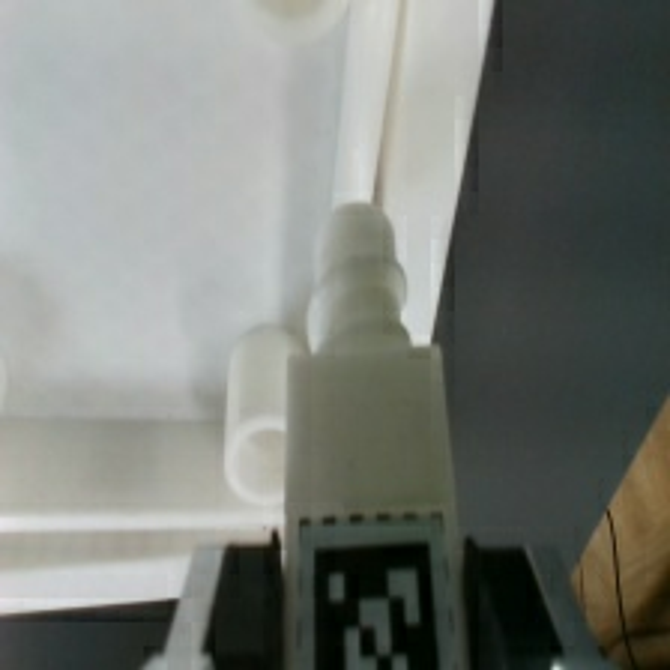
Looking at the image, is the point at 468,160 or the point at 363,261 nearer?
the point at 363,261

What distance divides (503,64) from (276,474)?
0.377 feet

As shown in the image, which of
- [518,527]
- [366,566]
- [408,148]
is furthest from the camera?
[518,527]

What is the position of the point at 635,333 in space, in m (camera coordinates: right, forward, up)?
(0.135, 0.216, -0.001)

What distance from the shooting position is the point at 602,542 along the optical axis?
5.617 ft

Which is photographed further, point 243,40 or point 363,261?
point 243,40

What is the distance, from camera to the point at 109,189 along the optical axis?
152 millimetres

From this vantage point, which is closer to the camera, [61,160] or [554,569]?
[554,569]

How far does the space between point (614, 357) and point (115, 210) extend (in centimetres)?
21.5

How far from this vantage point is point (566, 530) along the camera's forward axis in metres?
0.291

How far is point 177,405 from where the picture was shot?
0.197 meters

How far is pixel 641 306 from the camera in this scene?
0.209 metres

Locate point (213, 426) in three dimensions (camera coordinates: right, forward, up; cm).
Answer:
(-5.4, 20.2, -2.3)

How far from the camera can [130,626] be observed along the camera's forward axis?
10.72 inches

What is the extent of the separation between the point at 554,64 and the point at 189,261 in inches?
5.06

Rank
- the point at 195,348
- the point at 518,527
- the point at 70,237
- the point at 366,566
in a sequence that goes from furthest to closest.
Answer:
the point at 518,527 > the point at 195,348 > the point at 70,237 > the point at 366,566

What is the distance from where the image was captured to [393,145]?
0.128m

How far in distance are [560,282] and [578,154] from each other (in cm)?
3.7

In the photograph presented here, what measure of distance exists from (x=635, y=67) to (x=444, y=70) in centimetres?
8.3

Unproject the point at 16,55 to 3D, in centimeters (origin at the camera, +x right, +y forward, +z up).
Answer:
(-8.9, 13.0, 4.3)

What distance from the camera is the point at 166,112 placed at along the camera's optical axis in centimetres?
14.3

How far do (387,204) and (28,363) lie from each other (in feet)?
0.461

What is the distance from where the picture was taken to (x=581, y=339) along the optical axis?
0.704 ft
